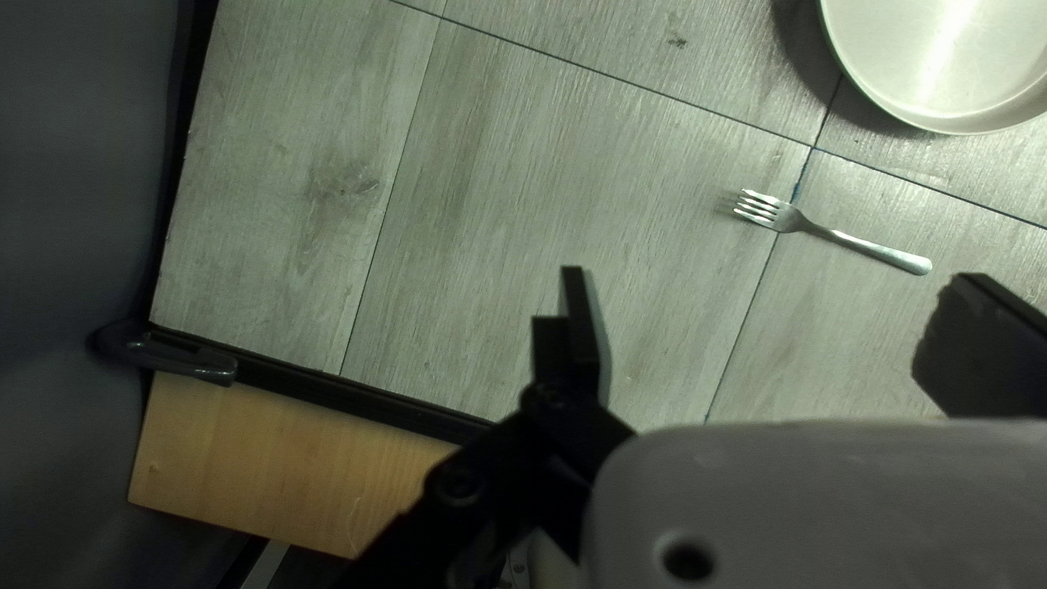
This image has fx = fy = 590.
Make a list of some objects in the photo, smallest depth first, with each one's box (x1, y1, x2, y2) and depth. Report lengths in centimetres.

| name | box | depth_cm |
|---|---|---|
| black clamp | [94, 319, 238, 387] | 44.3 |
| white plate | [820, 0, 1047, 135] | 45.9 |
| silver metal fork | [733, 189, 932, 275] | 47.2 |

